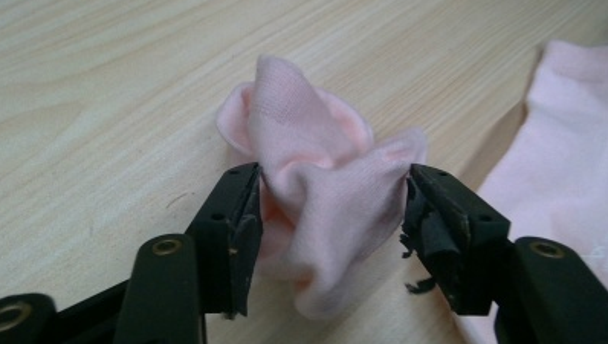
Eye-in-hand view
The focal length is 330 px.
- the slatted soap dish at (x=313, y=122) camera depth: not in this picture
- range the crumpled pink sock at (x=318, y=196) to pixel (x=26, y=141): 13 centimetres
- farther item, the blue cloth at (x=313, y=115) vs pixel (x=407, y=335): not found
